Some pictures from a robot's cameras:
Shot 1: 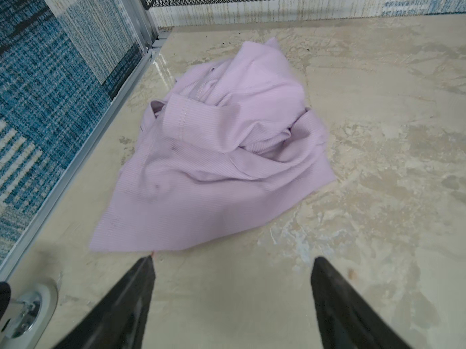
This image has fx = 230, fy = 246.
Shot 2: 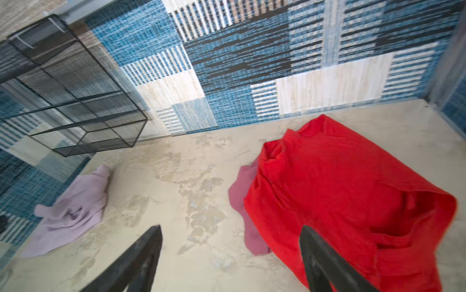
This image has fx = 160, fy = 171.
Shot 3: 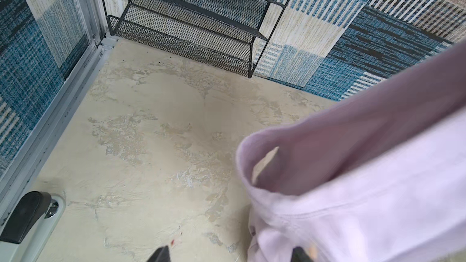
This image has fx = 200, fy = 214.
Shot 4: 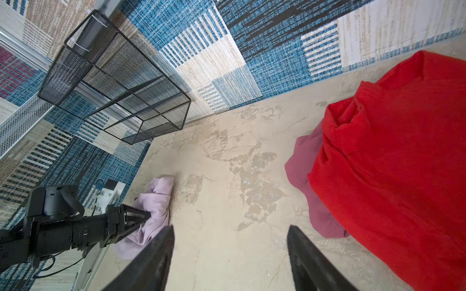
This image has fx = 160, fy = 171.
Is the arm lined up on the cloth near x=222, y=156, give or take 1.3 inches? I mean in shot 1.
yes
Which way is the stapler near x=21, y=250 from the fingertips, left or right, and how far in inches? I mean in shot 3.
For the stapler near x=21, y=250: 11.3 inches left.
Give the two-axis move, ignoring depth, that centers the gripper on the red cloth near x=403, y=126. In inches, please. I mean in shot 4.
Translate 8.7 inches right and 0.5 inches up.
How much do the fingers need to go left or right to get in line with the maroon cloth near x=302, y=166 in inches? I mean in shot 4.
4.9 inches right or so.
